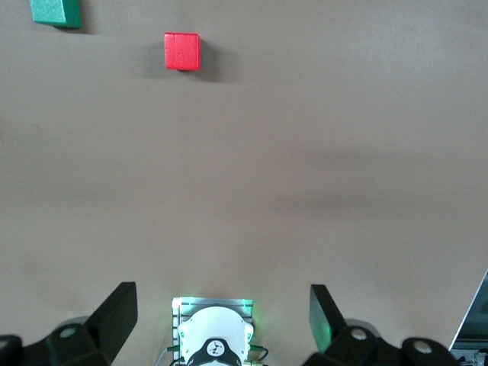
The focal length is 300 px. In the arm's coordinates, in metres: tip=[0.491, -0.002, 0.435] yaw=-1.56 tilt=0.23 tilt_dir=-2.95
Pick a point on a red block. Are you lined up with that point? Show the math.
Red block: at (182, 52)
Going straight down, the gripper lands at: (228, 139)
Gap right in the image: about -0.067 m
Gap up in the image: about 0.154 m
Image right, in the arm's axes = (cos(yaw), sin(yaw)) = (cos(-1.56), sin(-1.56)) = (0.011, -1.000)
Image up, in the arm's axes = (-sin(yaw), cos(yaw)) = (1.000, 0.011)
Move = gap right * image right + gap up * image up = -0.067 * (0.011, -1.000) + 0.154 * (1.000, 0.011) = (0.153, 0.069) m
New position = tip + move = (0.491, -0.002) + (0.153, 0.069) = (0.644, 0.067) m
Length of the move = sqrt(0.153^2 + 0.069^2) = 0.168 m
Lined up (within 0.02 m)? 0.168 >= 0.02, so no
